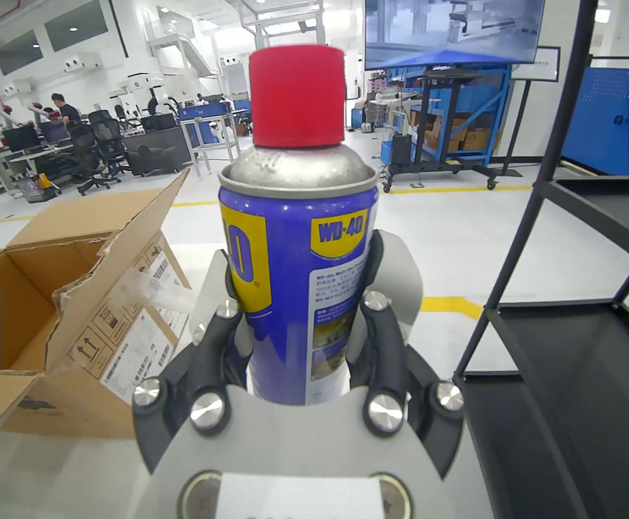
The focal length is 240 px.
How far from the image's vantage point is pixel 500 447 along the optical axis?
632 mm

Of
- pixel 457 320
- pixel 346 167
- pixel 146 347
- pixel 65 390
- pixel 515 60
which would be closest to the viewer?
pixel 346 167

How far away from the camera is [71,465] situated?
0.805 ft

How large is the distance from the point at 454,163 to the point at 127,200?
2847 millimetres

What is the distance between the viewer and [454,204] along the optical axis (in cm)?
200.8

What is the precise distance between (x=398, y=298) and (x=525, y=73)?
117.20 inches

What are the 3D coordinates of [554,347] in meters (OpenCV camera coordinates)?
(0.592, 0.230, 0.502)

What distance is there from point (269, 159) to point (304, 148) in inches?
0.49

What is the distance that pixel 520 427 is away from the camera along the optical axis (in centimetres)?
65.9

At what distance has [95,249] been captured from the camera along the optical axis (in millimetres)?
367

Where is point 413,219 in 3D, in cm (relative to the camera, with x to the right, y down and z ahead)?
(86.4, -24.6, 187.5)

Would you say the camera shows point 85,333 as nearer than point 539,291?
Yes

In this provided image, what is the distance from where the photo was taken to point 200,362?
2.73 inches

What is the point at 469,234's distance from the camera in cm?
163.2

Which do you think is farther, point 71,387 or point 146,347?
point 146,347

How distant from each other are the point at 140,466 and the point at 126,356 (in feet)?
0.42

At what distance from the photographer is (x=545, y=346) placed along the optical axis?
0.51 meters

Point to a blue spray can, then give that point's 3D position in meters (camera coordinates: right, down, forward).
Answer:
(295, 255), at (-0.004, 0.002, 0.079)
